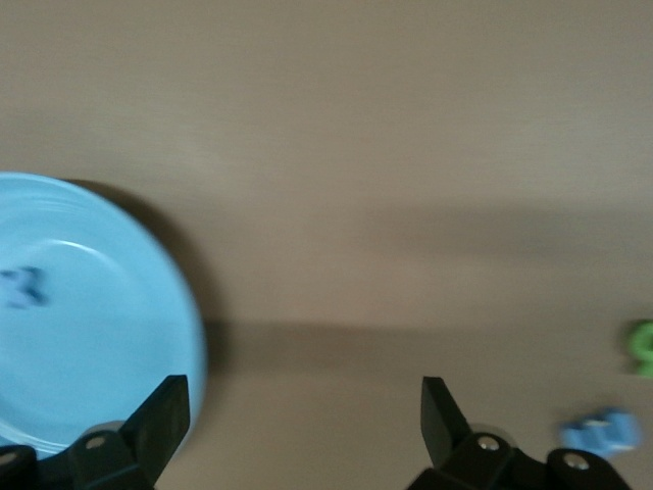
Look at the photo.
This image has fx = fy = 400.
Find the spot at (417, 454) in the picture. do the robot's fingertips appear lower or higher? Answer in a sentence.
In the picture, the robot's fingertips appear higher than the spot at (417, 454).

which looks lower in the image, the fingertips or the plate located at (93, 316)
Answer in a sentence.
The fingertips are lower in the image.

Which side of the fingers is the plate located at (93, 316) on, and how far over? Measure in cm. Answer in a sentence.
The lateral move that lines the hand up with the plate located at (93, 316) is 13.6 cm to the left.

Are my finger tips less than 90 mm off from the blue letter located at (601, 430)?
no

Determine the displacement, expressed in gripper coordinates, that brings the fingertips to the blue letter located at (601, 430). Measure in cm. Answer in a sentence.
Move 17.3 cm to the right, 5.3 cm down and 6.7 cm forward.

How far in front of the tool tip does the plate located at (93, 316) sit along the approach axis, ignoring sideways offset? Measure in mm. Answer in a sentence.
The approach depth from the fingertips to the plate located at (93, 316) is about 79 mm.

